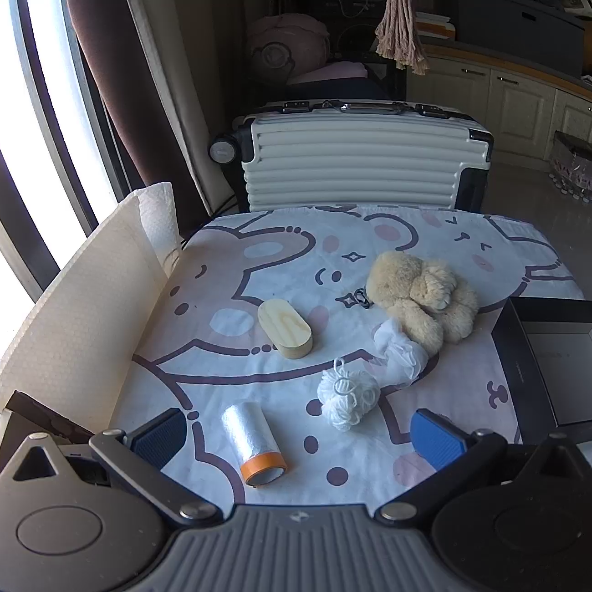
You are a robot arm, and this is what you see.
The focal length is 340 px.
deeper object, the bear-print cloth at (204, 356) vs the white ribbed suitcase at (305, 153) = the white ribbed suitcase
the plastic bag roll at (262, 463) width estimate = 1.6 inches
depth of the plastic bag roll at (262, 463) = 11.7 inches
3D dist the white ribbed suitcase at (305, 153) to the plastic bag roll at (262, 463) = 20.4 inches
